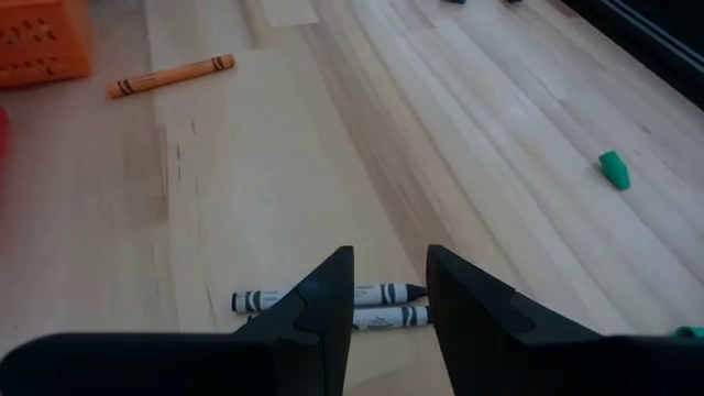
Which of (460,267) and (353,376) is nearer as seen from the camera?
(460,267)

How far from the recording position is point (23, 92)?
0.223m

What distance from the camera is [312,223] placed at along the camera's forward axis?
187mm

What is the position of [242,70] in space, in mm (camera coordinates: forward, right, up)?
(254, -81, 92)

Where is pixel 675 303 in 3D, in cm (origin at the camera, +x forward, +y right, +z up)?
(17.9, 16.2, -5.2)

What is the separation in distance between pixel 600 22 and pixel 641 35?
0.041 metres

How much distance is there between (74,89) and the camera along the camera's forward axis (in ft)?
0.750

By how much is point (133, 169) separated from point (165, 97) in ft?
0.203

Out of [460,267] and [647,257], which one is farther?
[647,257]

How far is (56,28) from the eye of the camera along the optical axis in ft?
0.662

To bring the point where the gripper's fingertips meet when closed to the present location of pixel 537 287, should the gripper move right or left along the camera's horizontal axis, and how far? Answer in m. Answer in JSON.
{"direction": "right", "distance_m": 0.080}

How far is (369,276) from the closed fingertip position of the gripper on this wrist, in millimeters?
66

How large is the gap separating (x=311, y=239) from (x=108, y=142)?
136 mm

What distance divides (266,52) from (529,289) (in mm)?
238

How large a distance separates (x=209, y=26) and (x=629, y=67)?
0.352 meters

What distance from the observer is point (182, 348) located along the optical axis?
0.035m

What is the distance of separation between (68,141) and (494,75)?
11.46 inches

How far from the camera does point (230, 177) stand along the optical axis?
0.655 ft

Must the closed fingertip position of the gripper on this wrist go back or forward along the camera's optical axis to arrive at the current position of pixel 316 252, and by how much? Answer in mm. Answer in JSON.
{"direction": "forward", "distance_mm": 68}

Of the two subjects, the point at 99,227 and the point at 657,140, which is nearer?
the point at 99,227

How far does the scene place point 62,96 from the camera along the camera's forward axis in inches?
8.84

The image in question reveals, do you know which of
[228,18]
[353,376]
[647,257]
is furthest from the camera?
[228,18]

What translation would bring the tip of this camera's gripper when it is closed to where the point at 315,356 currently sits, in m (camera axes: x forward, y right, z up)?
(-0.056, -0.017, -0.005)

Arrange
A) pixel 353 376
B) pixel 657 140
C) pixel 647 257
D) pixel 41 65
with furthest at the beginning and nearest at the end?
pixel 657 140 > pixel 41 65 > pixel 647 257 > pixel 353 376

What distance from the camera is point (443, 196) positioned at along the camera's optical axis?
0.205 metres

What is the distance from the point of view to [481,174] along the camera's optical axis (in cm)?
21.7

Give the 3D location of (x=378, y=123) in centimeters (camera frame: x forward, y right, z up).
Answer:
(23.5, 1.5, 5.0)
